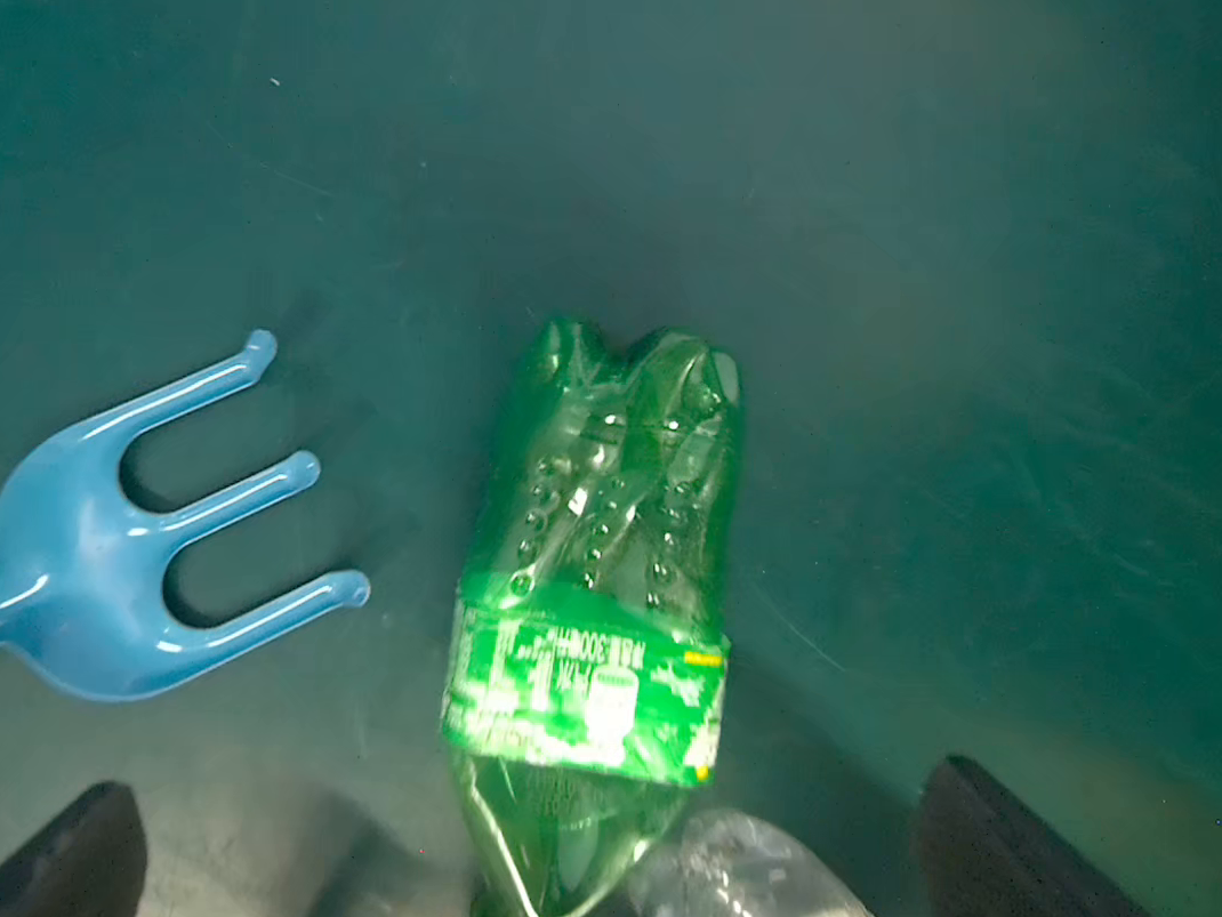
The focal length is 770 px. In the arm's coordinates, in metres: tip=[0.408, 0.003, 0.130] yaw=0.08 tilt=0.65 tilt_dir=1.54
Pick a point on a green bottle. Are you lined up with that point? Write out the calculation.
Green bottle: at (595, 562)
Spot straight below the gripper: (484, 671)
Gap right in the image ~ 0.026 m
Gap up in the image ~ 0.022 m
Image right, in the arm's axes = (cos(yaw), sin(yaw)) = (cos(0.08), sin(0.08)) = (0.997, 0.080)
Image up, in the arm's axes = (-sin(yaw), cos(yaw)) = (-0.080, 0.997)
Move = gap right * image right + gap up * image up = 0.026 * (0.997, 0.080) + 0.022 * (-0.080, 0.997) = (0.024, 0.024) m
Goal = tip + move = (0.408, 0.003) + (0.024, 0.024) = (0.432, 0.027) m
Length of the move = sqrt(0.024**2 + 0.024**2) = 0.034 m
Lined up (within 0.02 m)? 0.034 >= 0.02, so no
